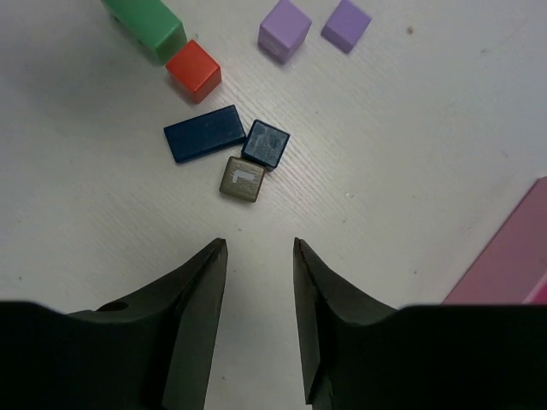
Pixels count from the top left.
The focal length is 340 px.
**If the camera were pointing due north, would the green brick at [150, 21] be west or east of the lilac cube at [285, 27]?
[A] west [B] east**
A

**Moving the center of a region of interest from the green brick at [150, 21] over to the lilac cube at [285, 27], is the horizontal move to the right or left?
[A] right [B] left**
A

**Scanning this photo from top to bottom, which of the blue brick at [209, 132] or the lilac cube at [285, 27] do you reach last?
[A] the blue brick [B] the lilac cube**
A

